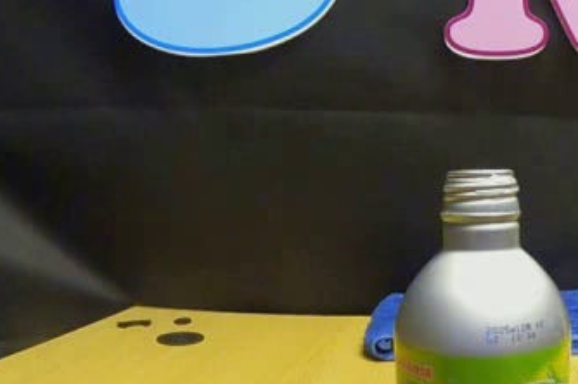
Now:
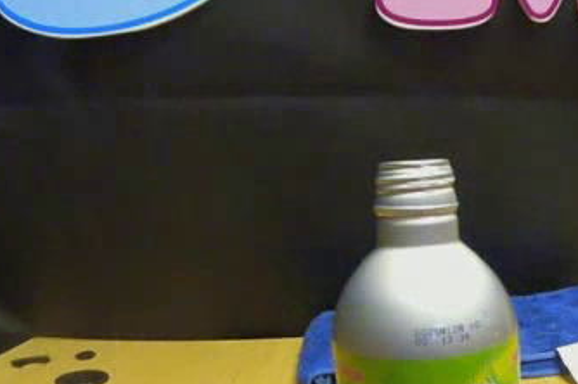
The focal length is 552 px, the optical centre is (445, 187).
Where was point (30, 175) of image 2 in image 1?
[144, 170]
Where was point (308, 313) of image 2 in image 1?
[380, 295]
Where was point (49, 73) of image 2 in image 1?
[168, 82]
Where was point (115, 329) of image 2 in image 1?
[209, 302]
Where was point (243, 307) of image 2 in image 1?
[324, 288]
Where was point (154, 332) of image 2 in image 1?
[244, 306]
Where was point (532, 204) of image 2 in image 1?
out of view
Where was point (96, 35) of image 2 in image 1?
[213, 54]
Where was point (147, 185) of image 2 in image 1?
[249, 182]
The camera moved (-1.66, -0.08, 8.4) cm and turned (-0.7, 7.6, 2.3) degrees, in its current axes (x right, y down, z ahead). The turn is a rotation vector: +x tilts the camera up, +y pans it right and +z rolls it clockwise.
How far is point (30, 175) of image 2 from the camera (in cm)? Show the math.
Same point in image 1: (144, 170)
Lens distortion: too large to triangulate
Depth ≈ 38.9 cm
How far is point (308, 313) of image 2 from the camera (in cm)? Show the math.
Same point in image 1: (380, 295)
Lens distortion: too large to triangulate
Depth ≈ 47.7 cm
